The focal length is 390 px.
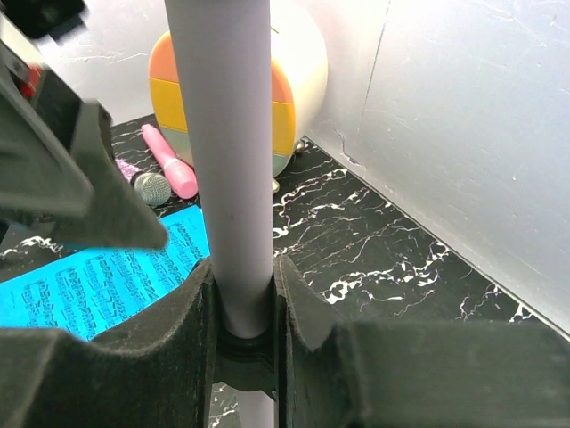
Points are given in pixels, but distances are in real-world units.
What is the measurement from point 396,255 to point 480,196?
132 millimetres

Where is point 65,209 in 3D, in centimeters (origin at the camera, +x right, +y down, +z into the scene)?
(-8.3, -0.2, 14.2)

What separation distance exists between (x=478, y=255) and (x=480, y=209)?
0.067 metres

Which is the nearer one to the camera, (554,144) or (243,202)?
(243,202)

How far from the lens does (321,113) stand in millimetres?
721

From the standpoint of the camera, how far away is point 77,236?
0.228m

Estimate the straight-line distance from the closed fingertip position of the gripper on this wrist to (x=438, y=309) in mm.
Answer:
405

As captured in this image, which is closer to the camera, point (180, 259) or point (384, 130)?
point (180, 259)

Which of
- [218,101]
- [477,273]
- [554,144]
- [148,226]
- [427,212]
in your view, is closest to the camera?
[218,101]

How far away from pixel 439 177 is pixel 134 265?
1.456 ft

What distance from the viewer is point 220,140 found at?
0.263ft

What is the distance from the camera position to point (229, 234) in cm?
9.8

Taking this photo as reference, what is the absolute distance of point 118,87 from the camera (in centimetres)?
76.8

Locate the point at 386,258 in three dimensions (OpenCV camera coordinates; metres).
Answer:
(0.140, 0.061, 0.541)

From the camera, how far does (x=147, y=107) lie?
81.1 centimetres

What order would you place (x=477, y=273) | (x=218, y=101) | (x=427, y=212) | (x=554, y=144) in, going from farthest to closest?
1. (x=427, y=212)
2. (x=477, y=273)
3. (x=554, y=144)
4. (x=218, y=101)

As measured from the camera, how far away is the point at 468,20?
0.452m

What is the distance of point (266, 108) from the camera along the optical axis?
80mm

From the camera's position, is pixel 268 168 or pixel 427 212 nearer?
pixel 268 168

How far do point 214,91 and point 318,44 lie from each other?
560 mm

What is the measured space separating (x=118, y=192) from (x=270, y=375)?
15.6cm

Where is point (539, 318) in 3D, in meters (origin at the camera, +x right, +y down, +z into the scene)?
(0.308, 0.127, 0.478)

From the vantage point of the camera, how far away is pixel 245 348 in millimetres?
124

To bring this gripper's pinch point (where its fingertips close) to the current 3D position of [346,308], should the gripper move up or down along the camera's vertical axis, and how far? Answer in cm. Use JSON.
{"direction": "down", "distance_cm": 9.8}

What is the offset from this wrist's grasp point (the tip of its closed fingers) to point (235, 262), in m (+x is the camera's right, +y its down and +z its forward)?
(0.001, -0.006, -0.044)

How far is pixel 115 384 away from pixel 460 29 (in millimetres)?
531

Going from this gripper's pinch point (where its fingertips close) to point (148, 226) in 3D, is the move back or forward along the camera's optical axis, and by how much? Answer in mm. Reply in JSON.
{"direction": "forward", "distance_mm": 80}
